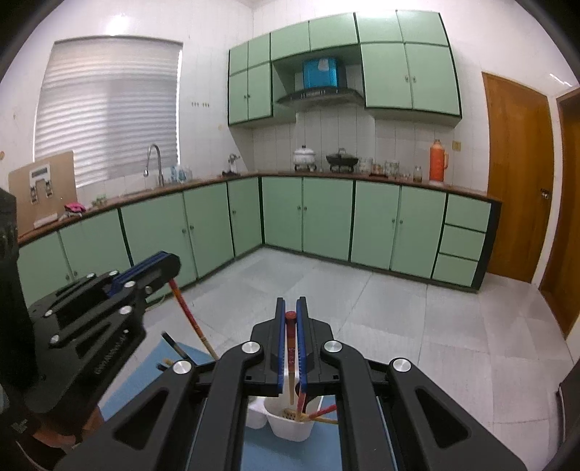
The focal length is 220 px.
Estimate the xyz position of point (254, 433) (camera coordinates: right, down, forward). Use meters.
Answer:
(-0.060, 0.314, 0.271)

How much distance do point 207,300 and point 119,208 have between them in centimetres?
87.6

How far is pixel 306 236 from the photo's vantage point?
6.740 feet

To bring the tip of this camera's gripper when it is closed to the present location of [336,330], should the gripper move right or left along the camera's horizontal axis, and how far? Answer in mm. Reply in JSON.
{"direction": "right", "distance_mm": 267}

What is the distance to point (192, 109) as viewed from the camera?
1.776 metres

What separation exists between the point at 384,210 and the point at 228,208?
1.271m

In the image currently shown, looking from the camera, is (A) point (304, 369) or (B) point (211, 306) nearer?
(A) point (304, 369)

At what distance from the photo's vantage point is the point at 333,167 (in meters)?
1.965

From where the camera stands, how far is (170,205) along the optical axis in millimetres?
1345

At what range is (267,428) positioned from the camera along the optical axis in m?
0.285

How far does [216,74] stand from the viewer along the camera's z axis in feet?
6.040

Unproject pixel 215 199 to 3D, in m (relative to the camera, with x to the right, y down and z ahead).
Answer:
(-0.596, -0.379, 1.683)

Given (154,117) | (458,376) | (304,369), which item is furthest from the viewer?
(154,117)

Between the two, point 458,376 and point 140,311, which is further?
point 458,376

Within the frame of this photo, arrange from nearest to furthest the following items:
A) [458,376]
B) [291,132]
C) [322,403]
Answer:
[322,403] < [458,376] < [291,132]

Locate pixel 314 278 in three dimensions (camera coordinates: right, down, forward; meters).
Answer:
(0.189, 0.252, 1.743)

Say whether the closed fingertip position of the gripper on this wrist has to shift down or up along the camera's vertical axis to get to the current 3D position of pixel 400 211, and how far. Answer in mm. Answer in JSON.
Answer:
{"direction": "up", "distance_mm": 303}

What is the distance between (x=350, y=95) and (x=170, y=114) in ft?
5.358

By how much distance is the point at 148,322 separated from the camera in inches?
46.96

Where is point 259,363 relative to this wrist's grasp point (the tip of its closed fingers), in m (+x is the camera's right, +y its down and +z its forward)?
(-0.013, 0.007, -0.054)

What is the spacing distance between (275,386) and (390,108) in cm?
186.8

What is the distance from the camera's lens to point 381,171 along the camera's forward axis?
64.58 inches

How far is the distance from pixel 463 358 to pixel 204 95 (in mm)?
3067

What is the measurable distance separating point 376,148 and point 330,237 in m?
1.014

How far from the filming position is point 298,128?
89.31 inches

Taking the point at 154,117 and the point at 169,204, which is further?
the point at 154,117

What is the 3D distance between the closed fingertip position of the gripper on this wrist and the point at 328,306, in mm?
1359
